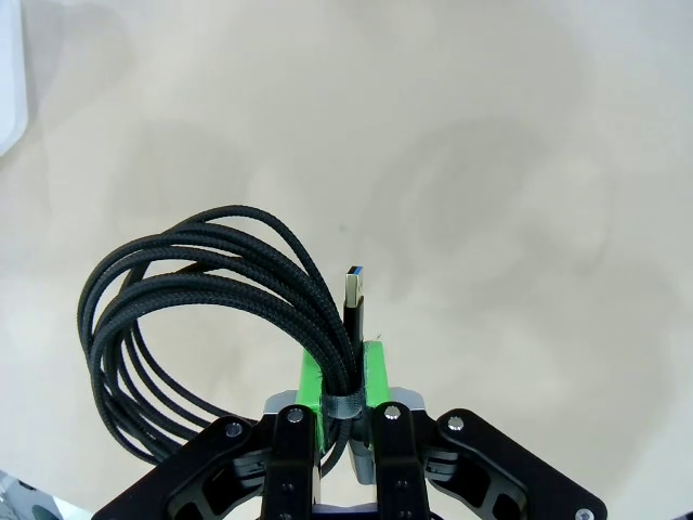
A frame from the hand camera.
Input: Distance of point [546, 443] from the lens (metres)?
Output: 0.286 m.
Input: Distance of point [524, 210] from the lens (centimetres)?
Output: 24.7 cm.
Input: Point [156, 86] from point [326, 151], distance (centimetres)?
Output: 13.6 cm.
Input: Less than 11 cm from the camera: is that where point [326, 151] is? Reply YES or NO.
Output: NO.
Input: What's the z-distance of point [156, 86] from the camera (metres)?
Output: 0.240 m.
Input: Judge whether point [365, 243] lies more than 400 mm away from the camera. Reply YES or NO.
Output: NO.
